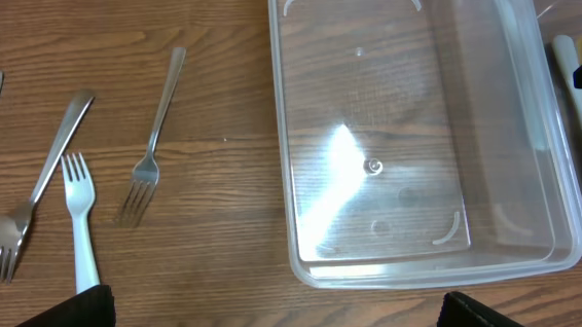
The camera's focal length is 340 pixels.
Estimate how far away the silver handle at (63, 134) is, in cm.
31.3
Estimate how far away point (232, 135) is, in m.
0.316
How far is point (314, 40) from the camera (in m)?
0.340
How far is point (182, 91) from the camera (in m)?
0.325
